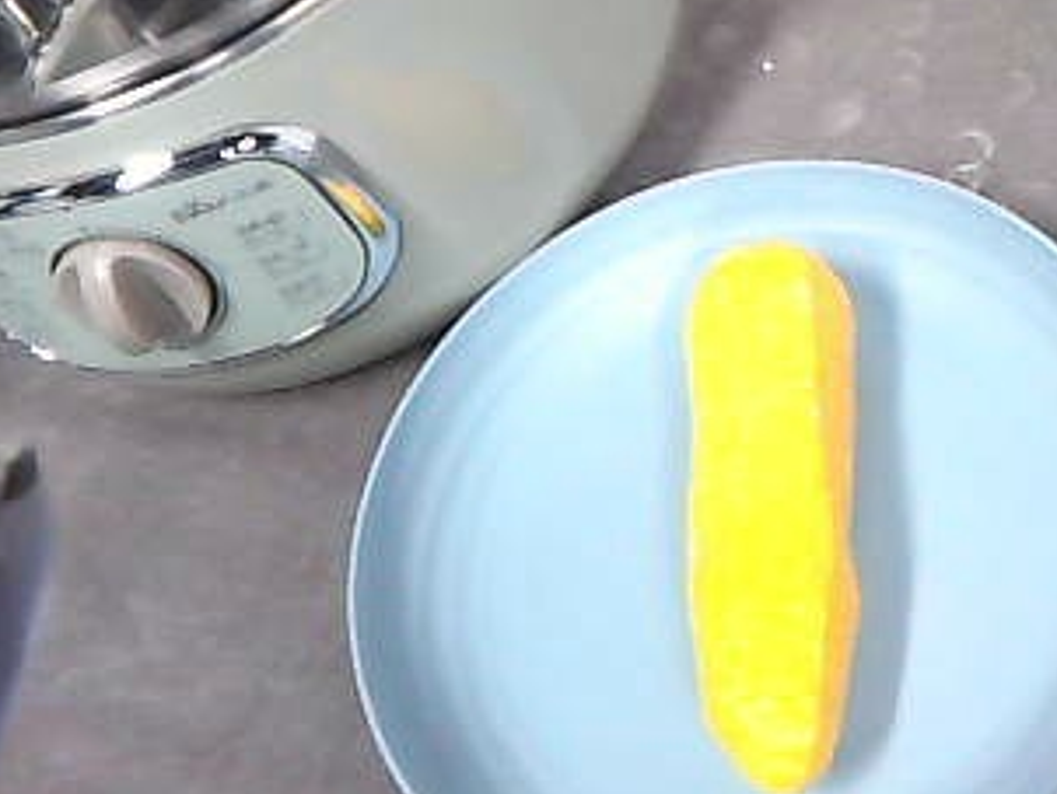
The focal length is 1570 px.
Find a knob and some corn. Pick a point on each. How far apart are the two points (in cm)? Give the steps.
Knob: at (141, 295), depth ≈ 39.1 cm
Corn: at (771, 313), depth ≈ 38.3 cm
Offset in the image plane ≈ 15.5 cm
Depth offset = 39.1 - 38.3 = 0.8 cm
Distance = √(offset in the image plane² + depth offset²) = √(15.5² + 0.8²) = 15.5 cm
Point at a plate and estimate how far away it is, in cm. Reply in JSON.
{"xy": [516, 575], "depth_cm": 40.5}
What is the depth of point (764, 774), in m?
0.33
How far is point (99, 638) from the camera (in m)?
0.44
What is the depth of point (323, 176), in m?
0.38
